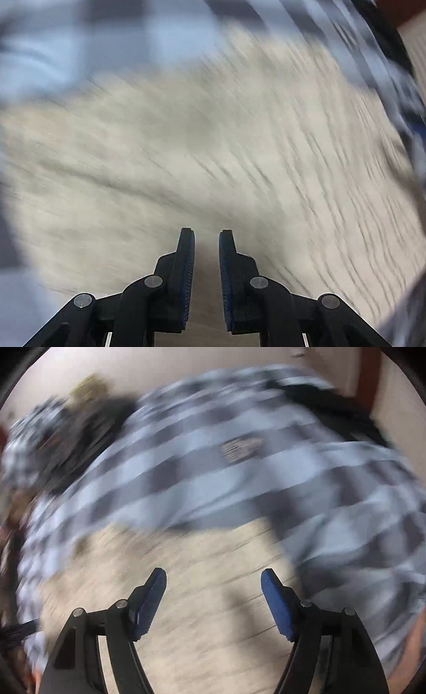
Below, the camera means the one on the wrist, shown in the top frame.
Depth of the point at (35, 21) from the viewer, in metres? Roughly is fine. 0.17 m
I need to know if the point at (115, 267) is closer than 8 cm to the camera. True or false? false
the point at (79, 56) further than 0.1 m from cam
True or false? true
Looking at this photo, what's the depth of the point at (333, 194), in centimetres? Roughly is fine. 26 cm
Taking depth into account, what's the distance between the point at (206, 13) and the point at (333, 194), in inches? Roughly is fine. 11 in
